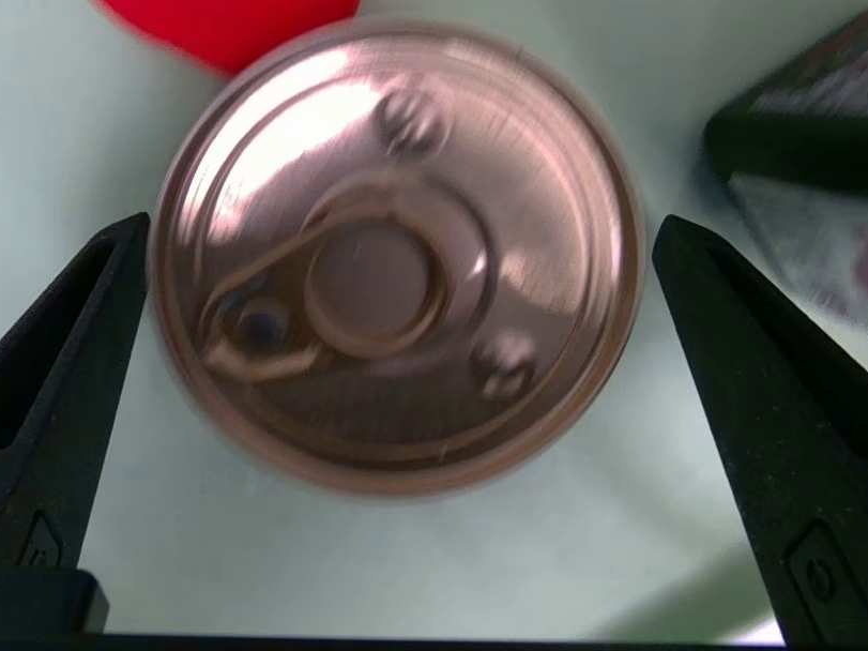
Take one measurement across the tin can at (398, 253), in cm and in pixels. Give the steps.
Physical size ≈ 7.3 cm
Edge pixels: (352, 490), (443, 25)
Apparent size = √((443 - 352)² + (490 - 25)²) = 474 px
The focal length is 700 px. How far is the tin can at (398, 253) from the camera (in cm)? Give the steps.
Distance = focal length · physical size / apparent size = 700 · 7.3 / 474 = 10.8 cm
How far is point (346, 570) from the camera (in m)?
0.15
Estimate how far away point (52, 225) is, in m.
0.12
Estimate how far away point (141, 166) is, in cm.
12.3
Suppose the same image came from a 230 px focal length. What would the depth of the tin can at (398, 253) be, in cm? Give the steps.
Distance = focal length · physical size / apparent size = 230 · 7.3 / 474 = 3.5 cm
